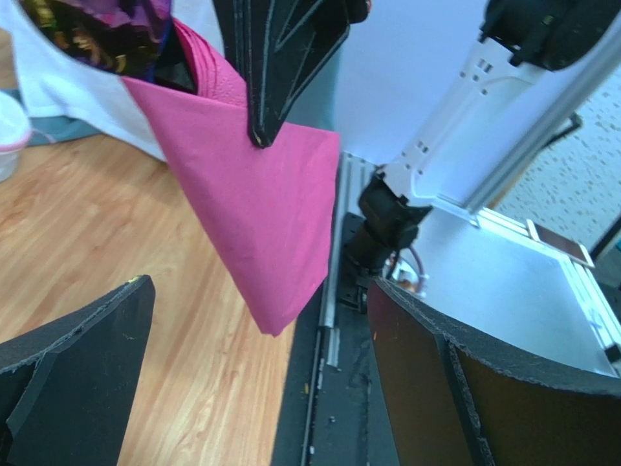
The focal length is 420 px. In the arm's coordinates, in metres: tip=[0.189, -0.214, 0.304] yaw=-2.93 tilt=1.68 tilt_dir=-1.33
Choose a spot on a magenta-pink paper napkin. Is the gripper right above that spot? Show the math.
Magenta-pink paper napkin: pixel (257, 189)
Spot straight below the gripper: below the image
Gap right in the image ~ -0.004 m
Gap up in the image ~ 0.046 m
Image right, in the arm's axes = (cos(yaw), sin(yaw)) = (cos(-2.93), sin(-2.93)) = (-0.978, -0.210)
Image up, in the arm's axes = (-sin(yaw), cos(yaw)) = (0.210, -0.978)
Move = gap right * image right + gap up * image up = -0.004 * (-0.978, -0.210) + 0.046 * (0.210, -0.978) = (0.014, -0.044) m
Goal = tip + move = (0.189, -0.214) + (0.014, -0.044) = (0.203, -0.258) m
Distance to move = sqrt(0.014**2 + (-0.044)**2) = 0.046 m
Lined up (within 0.02 m)? 0.046 >= 0.02, so no
